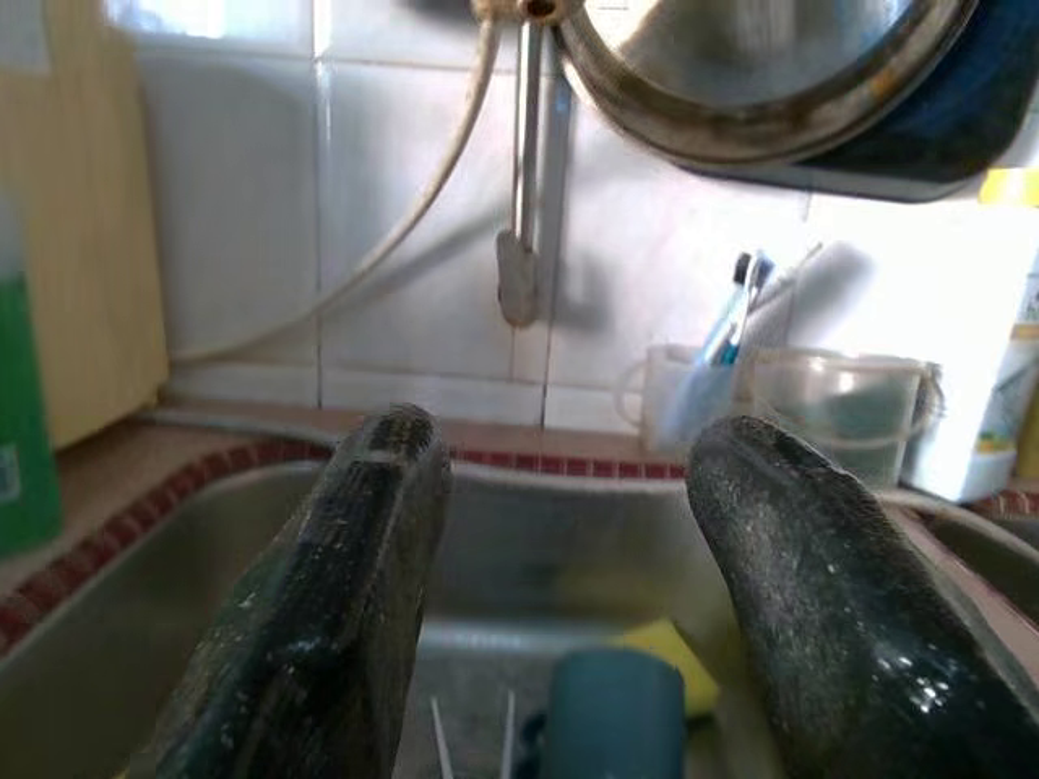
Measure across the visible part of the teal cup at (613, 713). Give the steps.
Physical size ≈ 7.7 cm
Edges: (547, 713), (684, 713)
Apparent size = 684 - 547 = 137 px
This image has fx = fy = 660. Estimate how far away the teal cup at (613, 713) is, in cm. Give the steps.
Distance from the camera = focal length * physical size / apparent size = 660 * 7.7 / 137 = 37.1 cm
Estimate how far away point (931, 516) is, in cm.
44.2
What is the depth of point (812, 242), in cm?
50.0
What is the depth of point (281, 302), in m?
0.52
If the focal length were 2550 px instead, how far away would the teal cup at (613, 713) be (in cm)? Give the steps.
Distance from the camera = focal length * physical size / apparent size = 2550 * 7.7 / 137 = 143.3 cm
